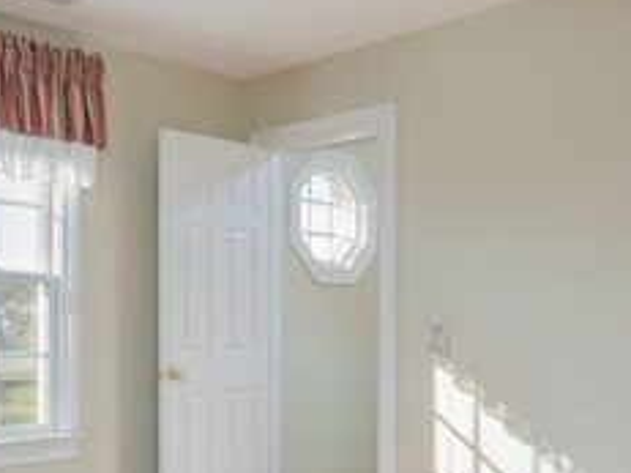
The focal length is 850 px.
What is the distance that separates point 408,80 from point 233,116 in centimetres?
105

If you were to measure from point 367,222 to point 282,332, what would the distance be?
102cm

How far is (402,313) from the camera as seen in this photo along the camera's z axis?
3924 mm

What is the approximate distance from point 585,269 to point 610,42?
84cm

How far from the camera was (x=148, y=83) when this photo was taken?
4178 millimetres

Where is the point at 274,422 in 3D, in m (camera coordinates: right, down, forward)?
(-0.23, 0.98, 4.43)

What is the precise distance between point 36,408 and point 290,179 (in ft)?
7.06

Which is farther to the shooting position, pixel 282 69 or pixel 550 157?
pixel 282 69

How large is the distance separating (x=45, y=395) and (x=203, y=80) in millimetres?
1818

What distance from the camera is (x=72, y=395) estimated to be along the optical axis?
3.69 metres

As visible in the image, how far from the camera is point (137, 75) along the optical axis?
13.5 feet

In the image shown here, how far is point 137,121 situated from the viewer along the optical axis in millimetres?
4103

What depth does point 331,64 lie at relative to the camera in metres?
4.32

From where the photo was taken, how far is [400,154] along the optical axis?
3.99m

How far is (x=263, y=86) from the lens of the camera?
4.61m

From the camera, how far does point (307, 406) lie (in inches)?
193

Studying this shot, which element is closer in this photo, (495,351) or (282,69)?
(495,351)

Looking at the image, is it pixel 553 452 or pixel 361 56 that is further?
pixel 361 56

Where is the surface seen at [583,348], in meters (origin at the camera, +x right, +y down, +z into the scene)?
(0.98, 0.43, 3.38)

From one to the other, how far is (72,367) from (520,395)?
1.90 meters

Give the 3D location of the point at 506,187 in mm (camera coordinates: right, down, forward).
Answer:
(748, -186, 3663)
